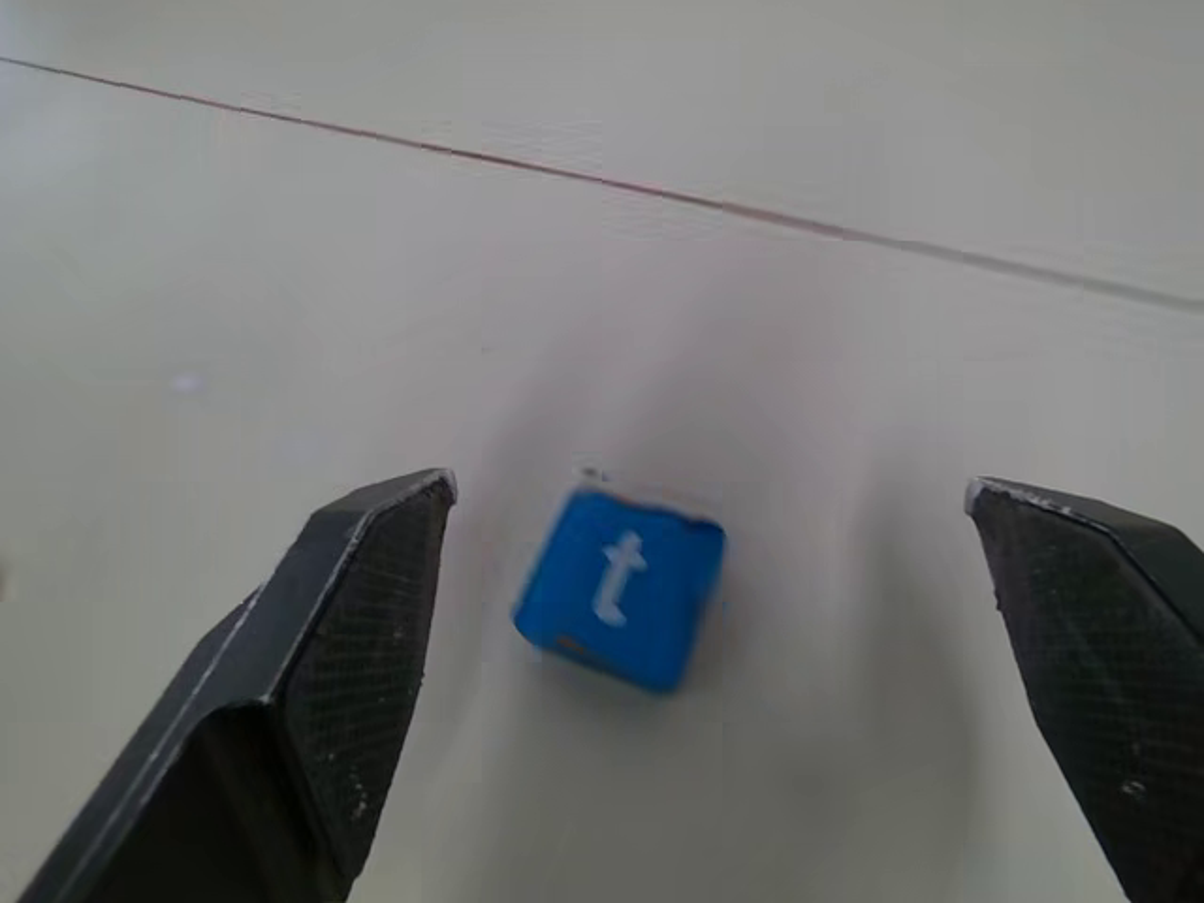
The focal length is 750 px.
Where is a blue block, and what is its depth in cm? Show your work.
Position in the image: (625, 574)
Edge pixels: (541, 556), (703, 613)
Apparent size = √((703 − 541)² + (613 − 556)²) = 172 px
Actual size ≈ 2.8 cm
Depth = focal length × actual size / apparent size = 750 × 2.8 / 172 = 12.2 cm
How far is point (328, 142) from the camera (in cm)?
22.2
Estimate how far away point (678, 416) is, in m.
0.155
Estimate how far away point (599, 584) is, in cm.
11.7
